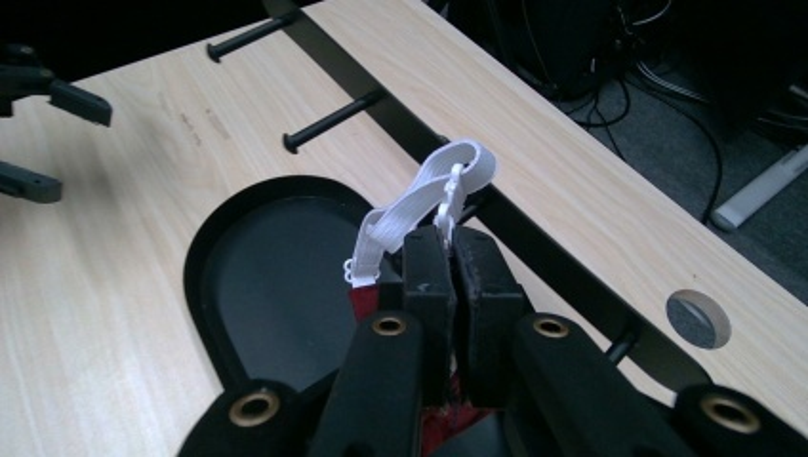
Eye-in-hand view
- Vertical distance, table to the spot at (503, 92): 0.0 cm.
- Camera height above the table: 30.7 cm.
